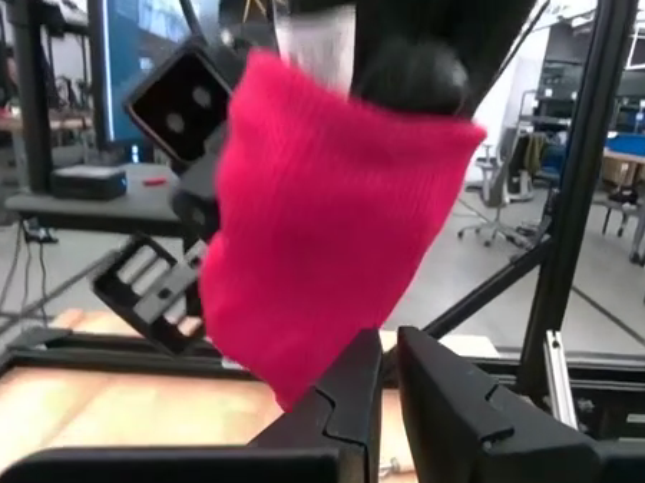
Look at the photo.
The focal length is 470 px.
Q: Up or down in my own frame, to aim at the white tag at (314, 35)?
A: Up
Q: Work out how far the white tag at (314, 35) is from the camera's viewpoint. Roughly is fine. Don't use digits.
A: Eleven centimetres
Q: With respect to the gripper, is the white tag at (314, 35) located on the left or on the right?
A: Left
